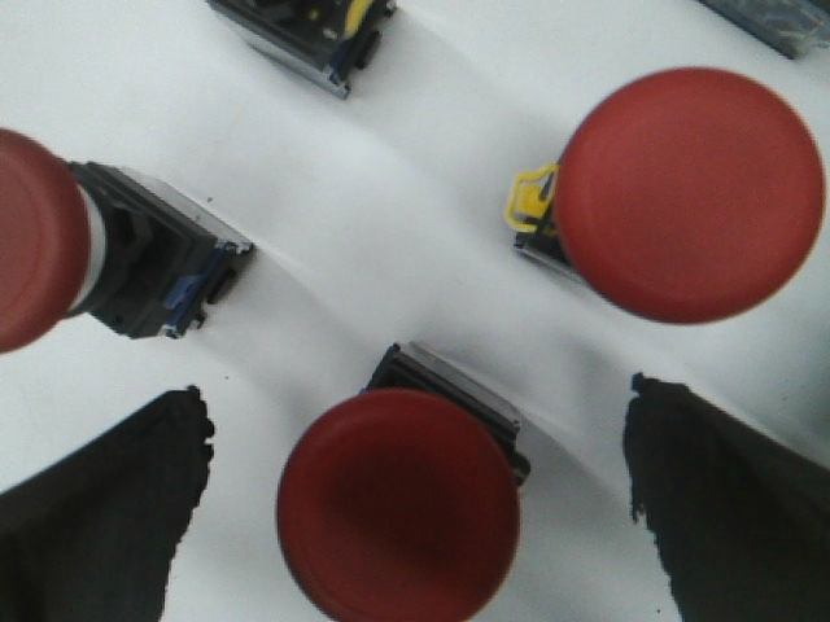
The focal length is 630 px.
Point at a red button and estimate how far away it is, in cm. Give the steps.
Location: (398, 499)
Edge pixels: (278, 505), (518, 505)
Apparent size = 518 - 278 = 240 px
Real size ≈ 3.8 cm
Depth = focal length * real size / apparent size = 630 * 3.8 / 240 = 10.0 cm
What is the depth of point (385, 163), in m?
0.17
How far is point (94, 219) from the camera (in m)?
0.11
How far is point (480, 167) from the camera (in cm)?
17.1
